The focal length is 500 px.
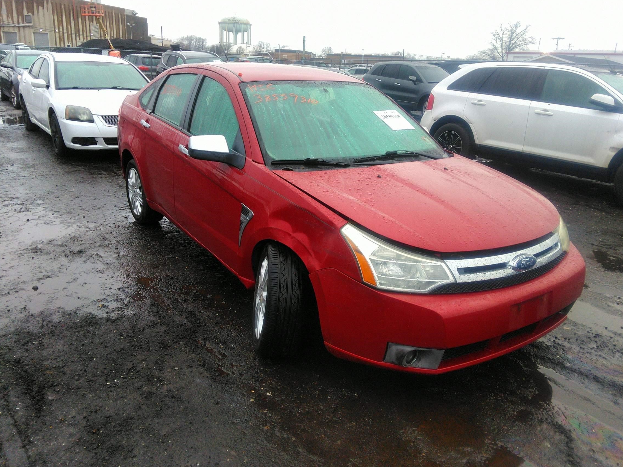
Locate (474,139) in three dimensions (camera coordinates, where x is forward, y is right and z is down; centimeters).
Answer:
(761, 249, -144)

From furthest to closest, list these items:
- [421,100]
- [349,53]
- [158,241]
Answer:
[349,53] → [421,100] → [158,241]

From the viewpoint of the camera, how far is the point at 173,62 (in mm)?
15659

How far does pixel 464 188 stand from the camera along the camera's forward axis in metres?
2.95

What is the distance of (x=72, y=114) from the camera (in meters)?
7.94

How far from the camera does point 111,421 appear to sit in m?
2.48

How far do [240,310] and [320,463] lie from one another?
5.03 ft

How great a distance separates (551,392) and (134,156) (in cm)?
399

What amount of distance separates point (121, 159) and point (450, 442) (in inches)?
166

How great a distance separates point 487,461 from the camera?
2301 mm

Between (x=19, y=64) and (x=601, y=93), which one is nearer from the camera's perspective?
(x=601, y=93)

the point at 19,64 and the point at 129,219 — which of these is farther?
the point at 19,64

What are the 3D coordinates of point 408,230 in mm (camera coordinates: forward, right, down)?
(2412, 471, -17)

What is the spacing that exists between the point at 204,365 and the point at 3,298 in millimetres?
1849

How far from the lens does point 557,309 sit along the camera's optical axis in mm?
2662

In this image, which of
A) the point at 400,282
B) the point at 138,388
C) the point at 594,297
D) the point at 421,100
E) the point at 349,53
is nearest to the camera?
the point at 400,282

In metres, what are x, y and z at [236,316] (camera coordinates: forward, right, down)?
(3.53, -0.53, 0.59)

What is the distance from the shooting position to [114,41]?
100.0ft

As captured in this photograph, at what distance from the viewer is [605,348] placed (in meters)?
3.26

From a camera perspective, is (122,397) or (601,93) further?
(601,93)

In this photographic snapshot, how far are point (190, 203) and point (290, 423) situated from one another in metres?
1.95

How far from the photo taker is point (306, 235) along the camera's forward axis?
2.58m

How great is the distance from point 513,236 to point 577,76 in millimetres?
5306
